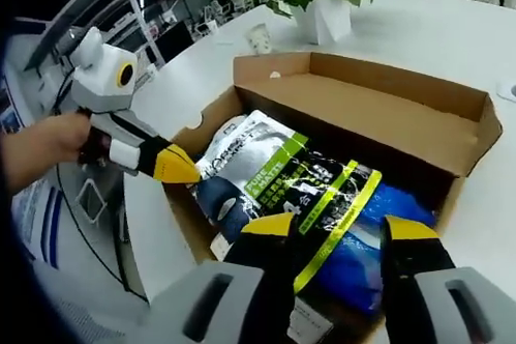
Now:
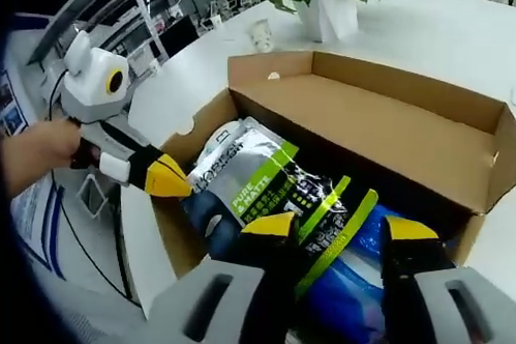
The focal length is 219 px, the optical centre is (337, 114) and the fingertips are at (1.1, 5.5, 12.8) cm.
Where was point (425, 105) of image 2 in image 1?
[417, 98]
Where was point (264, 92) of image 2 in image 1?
[269, 88]
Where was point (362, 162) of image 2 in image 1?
[366, 143]
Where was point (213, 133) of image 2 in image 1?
[221, 126]
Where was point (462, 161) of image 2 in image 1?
[447, 139]
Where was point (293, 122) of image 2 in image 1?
[302, 113]
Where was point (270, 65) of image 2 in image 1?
[272, 65]
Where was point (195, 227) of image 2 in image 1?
[206, 212]
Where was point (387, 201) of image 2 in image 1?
[389, 178]
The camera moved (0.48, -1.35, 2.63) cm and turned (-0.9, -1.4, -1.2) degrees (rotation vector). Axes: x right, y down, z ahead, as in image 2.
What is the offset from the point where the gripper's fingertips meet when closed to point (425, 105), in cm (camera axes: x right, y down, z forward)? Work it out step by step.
Match in image 1: (417, 98)
Lens distortion: small
Corrected for the turn = (417, 98) rotated by (0.9, 1.4, 1.2) degrees = (424, 96)
Shift in y = 96 - 105 = -9 px, too small to triangulate
Depth ≈ 25.2 cm
Right of the camera ≈ 10.8 cm
Down from the camera ≈ -1.2 cm
From the fingertips = (right, down, depth) - fingertips = (10.8, -1.2, 25.2) - (1.1, 5.5, 12.8) = (9.7, -6.7, 12.4) cm
Would closing now pinch that exact spot? no
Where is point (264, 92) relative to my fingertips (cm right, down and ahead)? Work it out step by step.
Match in image 1: (269, 88)
Lens distortion: too large to triangulate
Depth ≈ 24.0 cm
Right of the camera ≈ -8.4 cm
Down from the camera ≈ -2.5 cm
From the fingertips = (right, down, depth) - fingertips = (-8.4, -2.5, 24.0) - (1.1, 5.5, 12.8) = (-9.5, -8.0, 11.2) cm
Would closing now pinch that exact spot? no
